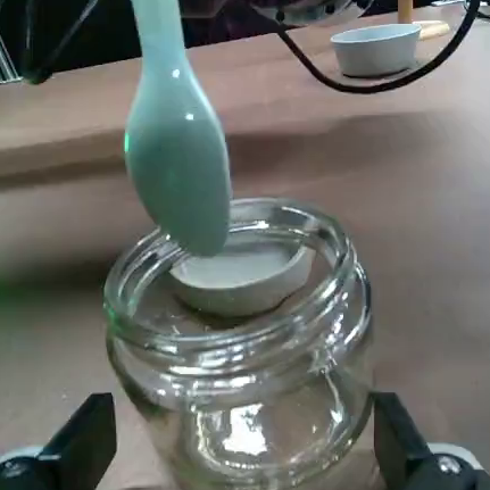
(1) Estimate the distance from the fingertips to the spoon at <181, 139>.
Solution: About 3.6in
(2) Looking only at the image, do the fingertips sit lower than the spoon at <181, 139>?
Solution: Yes
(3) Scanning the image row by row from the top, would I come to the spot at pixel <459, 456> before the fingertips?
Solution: No
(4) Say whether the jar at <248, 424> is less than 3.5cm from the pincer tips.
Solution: Yes
